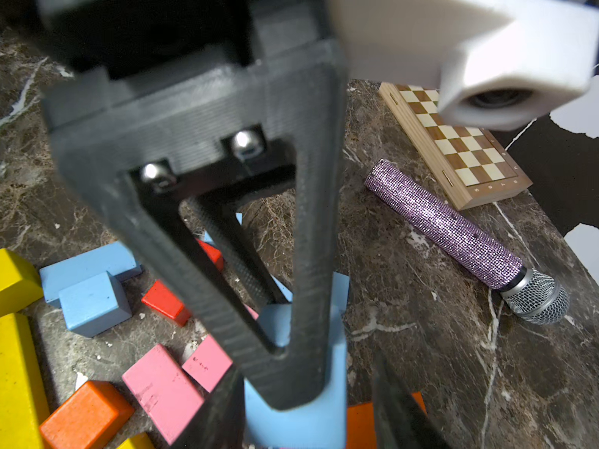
**Suppose a check flags an error unless the blue block located at column 94, row 304 sits left of the gripper from the camera's view. Would the check pass?
1. yes 2. no**
1

**If the photo is rotated 90 degrees clockwise, which ends up farther left: the cube located at column 87, row 421 or the blue block located at column 94, row 304?
1. the cube 2. the blue block**
1

**Which way should the blue block located at column 94, row 304 be pushed to move it toward the middle of the photo, left or right?
1. right 2. left**
1

